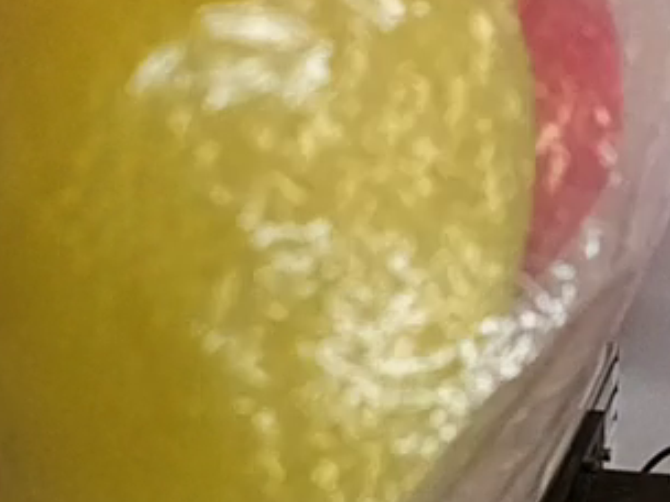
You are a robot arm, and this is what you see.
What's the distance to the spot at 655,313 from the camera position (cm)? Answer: It's 59.2 cm away.
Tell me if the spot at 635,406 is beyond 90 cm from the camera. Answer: No
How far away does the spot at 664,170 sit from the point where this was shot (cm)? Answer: The spot at 664,170 sits about 54.7 cm away.
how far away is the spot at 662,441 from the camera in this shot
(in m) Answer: About 0.611 m.
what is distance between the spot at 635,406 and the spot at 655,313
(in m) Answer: It comes to 0.089 m.
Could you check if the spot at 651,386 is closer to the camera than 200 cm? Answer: Yes
